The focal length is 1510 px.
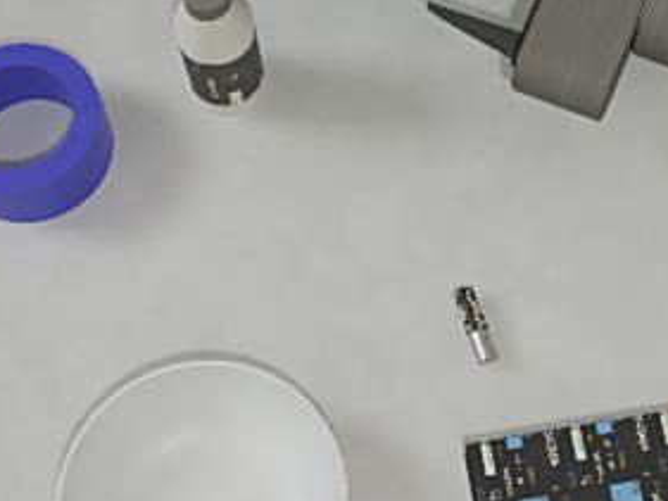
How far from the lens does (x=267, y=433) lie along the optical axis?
93.6cm

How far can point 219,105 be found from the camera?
1022 millimetres

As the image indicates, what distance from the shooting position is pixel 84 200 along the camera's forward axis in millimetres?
1016

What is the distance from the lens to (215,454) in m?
0.94

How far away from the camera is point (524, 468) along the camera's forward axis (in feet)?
2.95

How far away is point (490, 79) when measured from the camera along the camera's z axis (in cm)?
103.6
